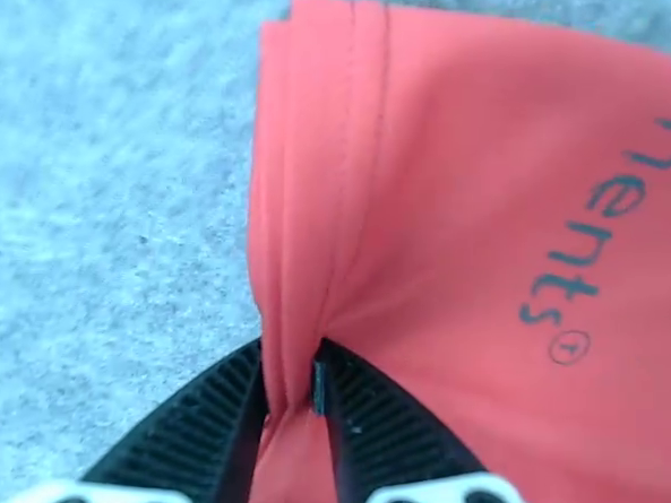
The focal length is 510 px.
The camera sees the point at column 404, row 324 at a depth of 13 centimeters.
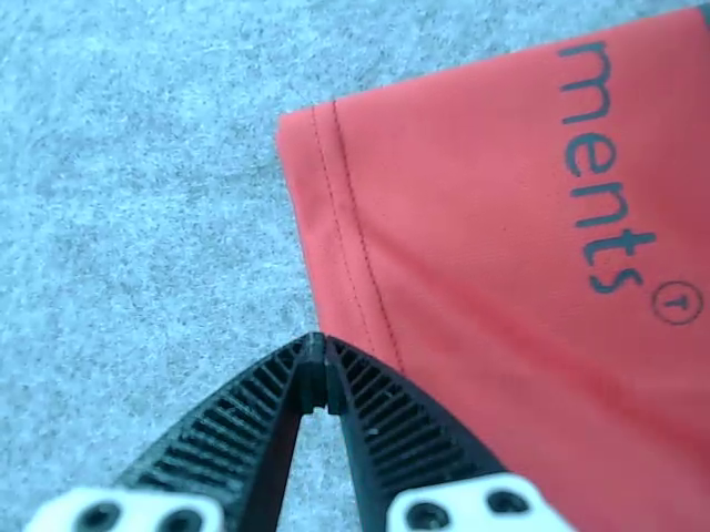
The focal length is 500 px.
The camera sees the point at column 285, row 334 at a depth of 16 centimeters.
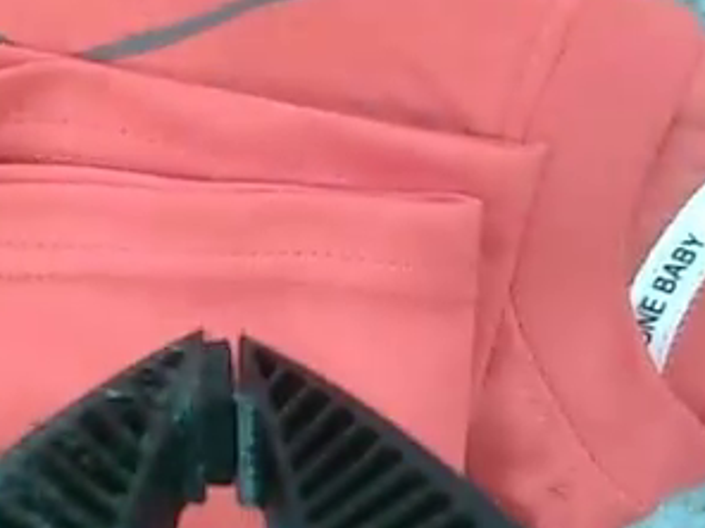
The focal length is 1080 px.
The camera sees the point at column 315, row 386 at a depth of 12 centimeters.
